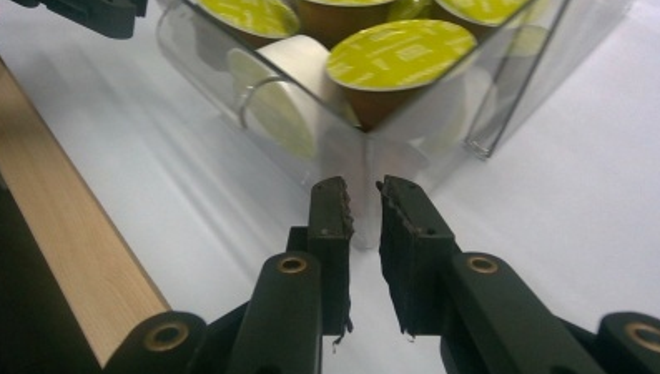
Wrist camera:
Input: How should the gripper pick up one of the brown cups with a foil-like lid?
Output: Hold it gently around the sides so the cup isn't crushed and the lid isn't pierced.
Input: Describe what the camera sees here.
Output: A black two-fingered gripper points toward the corner of a clear plastic container holding several small cups with yellow-green lids. The container sits on a white surface, and a light wooden edge runs along the left side.
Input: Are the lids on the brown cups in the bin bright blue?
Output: No, they're yellow-green.
Input: Which is nearer to us in this shot, the point at 354,303 or the point at 411,60?
Output: point at 411,60
Input: Tell me how far into the scene the green-lidded capsule located at 396,55 sits, measured from the camera. [m]
Output: 0.126
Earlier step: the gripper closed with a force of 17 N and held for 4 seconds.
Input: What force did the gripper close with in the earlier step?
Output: It closed with a force of 17 N.
Input: Which sits further from the lens, the point at 524,361 or the point at 497,132?
Output: point at 497,132
